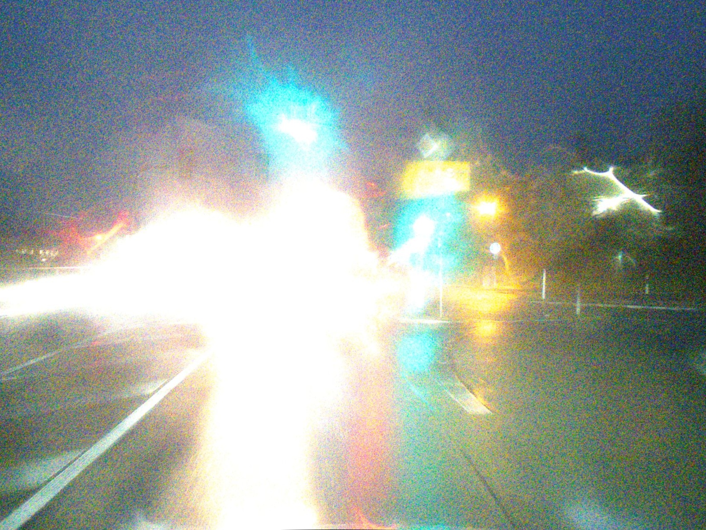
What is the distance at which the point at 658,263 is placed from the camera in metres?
41.1

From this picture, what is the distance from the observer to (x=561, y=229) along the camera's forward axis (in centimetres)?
5094

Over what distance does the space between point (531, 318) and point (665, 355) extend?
24.0 feet

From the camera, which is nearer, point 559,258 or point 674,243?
point 674,243

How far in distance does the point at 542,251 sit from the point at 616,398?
4292 cm

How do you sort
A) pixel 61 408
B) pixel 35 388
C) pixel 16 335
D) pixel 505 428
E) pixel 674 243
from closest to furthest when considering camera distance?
1. pixel 505 428
2. pixel 61 408
3. pixel 35 388
4. pixel 16 335
5. pixel 674 243

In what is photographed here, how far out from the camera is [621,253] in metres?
43.3

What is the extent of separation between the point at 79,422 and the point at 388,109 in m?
17.6

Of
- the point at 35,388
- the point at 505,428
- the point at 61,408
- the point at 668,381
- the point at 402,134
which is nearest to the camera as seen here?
the point at 505,428

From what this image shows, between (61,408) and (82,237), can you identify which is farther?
(82,237)

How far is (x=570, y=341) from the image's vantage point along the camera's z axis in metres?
14.5

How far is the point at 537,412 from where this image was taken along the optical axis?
7432 mm

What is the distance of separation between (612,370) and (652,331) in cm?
720

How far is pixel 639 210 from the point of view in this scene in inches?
1904

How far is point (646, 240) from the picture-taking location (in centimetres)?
4318

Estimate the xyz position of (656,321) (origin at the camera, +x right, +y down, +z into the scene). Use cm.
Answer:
(817, 146, 1940)

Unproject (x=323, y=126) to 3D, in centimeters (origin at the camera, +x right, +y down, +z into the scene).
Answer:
(-95, -424, 2294)

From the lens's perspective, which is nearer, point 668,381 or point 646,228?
point 668,381

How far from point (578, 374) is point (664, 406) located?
210cm

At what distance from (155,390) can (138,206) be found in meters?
26.9

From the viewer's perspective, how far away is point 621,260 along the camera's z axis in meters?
42.5

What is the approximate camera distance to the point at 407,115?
22.9 meters

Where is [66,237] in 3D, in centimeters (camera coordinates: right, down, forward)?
(-1796, -165, 4432)
